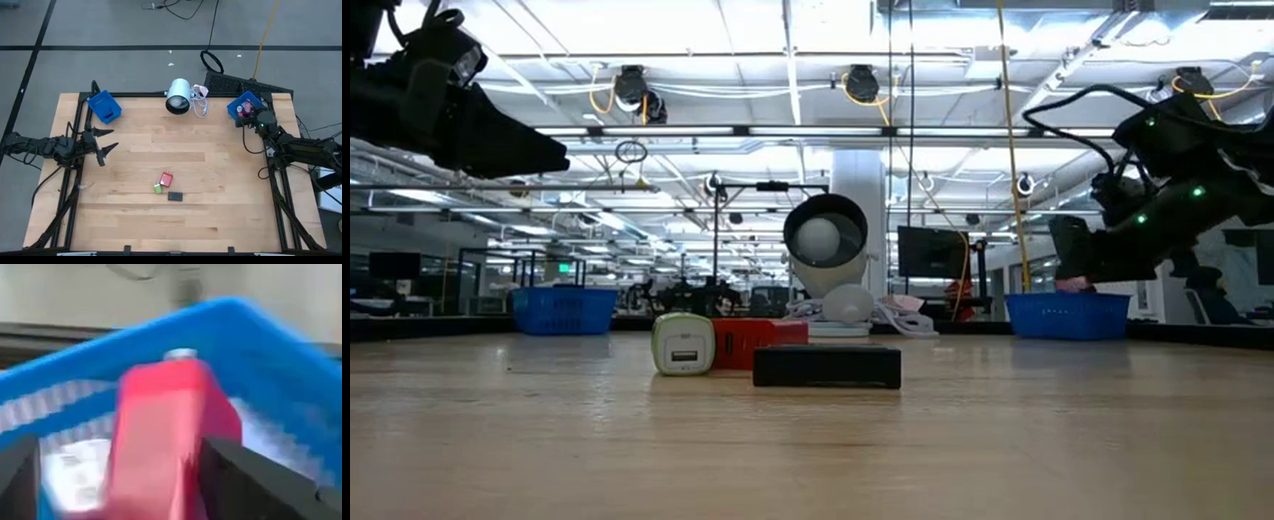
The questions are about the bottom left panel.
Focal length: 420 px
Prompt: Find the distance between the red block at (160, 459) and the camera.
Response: 0.117 metres

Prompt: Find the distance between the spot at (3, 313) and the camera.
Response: 1.733 metres

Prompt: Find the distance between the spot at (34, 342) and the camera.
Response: 0.238 metres

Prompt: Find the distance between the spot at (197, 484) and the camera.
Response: 0.116 metres

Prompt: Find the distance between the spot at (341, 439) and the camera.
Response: 0.175 metres

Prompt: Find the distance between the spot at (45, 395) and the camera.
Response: 0.176 metres

